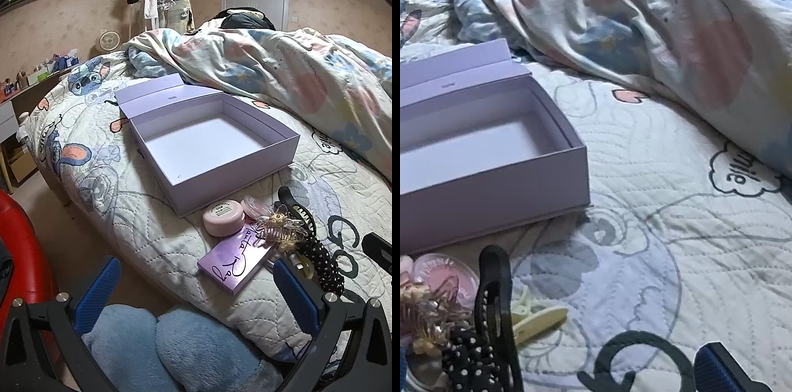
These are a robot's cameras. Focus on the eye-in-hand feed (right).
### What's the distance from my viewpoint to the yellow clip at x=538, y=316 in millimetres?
213 mm

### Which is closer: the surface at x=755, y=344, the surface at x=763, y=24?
the surface at x=755, y=344

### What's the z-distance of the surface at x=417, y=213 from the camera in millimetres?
244 mm

